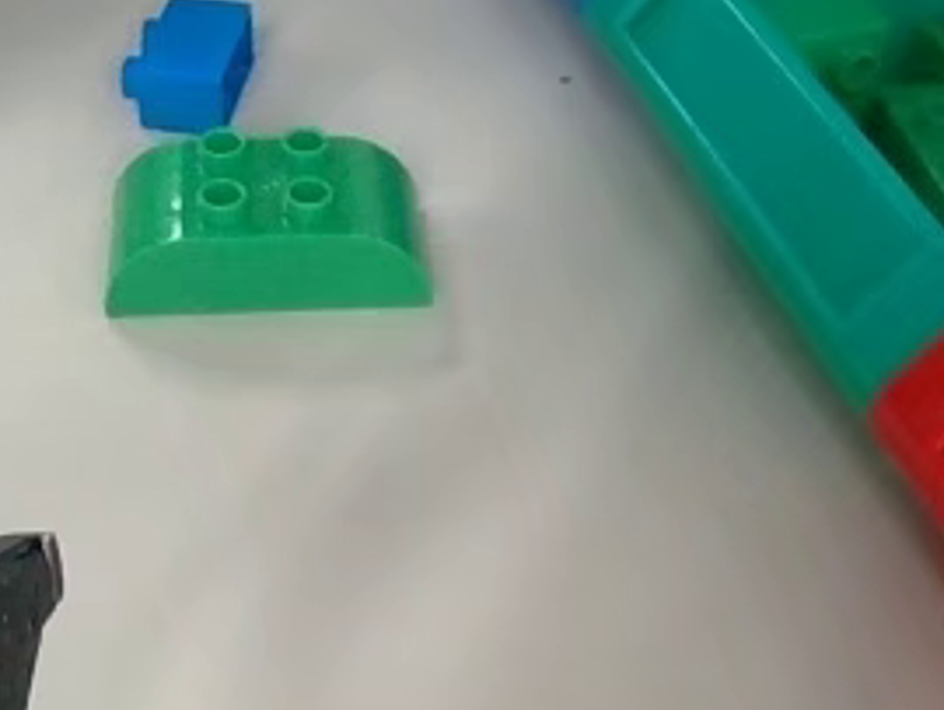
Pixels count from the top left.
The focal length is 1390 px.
> If objects in the photo were listed from top to bottom, which of the green block near (x=229, y=218) or the small blue block near (x=183, y=78) would come later? Answer in JSON.
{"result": "the green block"}
> Which side of the image centre is crowded by the green block near (x=229, y=218), left or right? Answer in JSON.
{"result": "left"}
> Using top-left origin pixel coordinates, which of the small blue block near (x=183, y=78) or the green block near (x=229, y=218) has the minimum vertical coordinate? Answer in JSON.
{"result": "the small blue block"}
